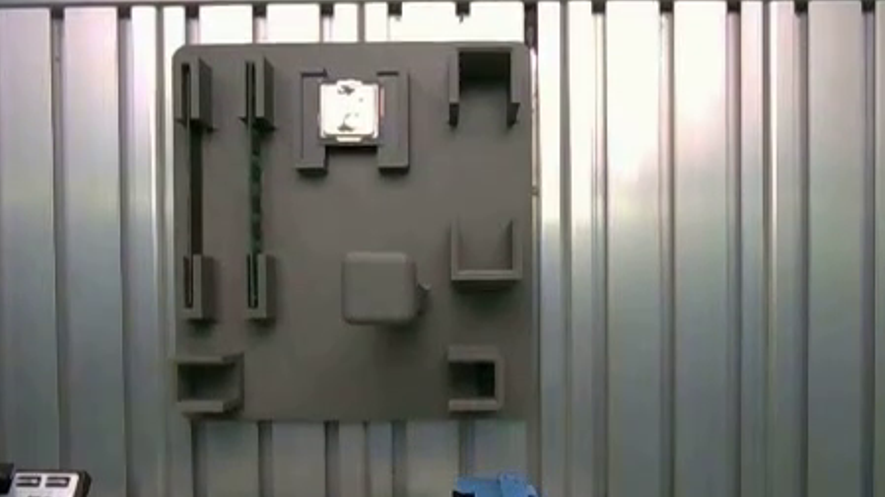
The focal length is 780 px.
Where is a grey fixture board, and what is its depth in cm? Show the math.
Location: (357, 190)
Edge pixels: (353, 46), (353, 419)
Size in pixels = 419 − 46 = 373 px
Real size ≈ 21.5 cm
Distance from the camera = focal length × real size ÷ size in pixels = 780 × 21.5 ÷ 373 = 45.0 cm
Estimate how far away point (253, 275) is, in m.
0.428
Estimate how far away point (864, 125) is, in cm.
45.9
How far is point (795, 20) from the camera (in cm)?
45.9
